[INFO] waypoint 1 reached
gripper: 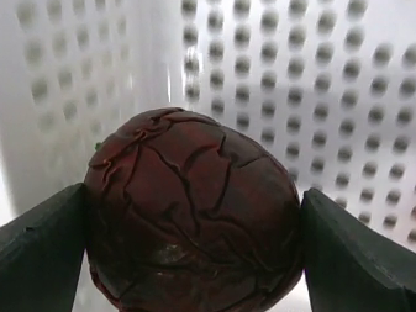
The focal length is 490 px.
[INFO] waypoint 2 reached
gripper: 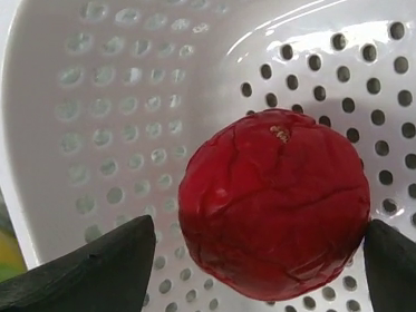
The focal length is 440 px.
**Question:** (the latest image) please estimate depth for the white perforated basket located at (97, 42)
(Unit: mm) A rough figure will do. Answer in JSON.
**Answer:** {"value_mm": 146}

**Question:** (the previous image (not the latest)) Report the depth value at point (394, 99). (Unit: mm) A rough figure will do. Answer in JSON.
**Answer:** {"value_mm": 186}

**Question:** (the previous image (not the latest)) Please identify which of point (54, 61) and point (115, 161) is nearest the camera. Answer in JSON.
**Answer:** {"value": "point (115, 161)"}

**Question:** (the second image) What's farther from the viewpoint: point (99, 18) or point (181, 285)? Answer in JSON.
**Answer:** {"value": "point (181, 285)"}

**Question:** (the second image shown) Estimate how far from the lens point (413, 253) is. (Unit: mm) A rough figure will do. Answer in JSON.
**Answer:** {"value_mm": 101}

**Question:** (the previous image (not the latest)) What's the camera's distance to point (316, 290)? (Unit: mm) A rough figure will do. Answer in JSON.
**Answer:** {"value_mm": 125}

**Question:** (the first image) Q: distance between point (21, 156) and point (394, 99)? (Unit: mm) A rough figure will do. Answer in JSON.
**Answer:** {"value_mm": 136}

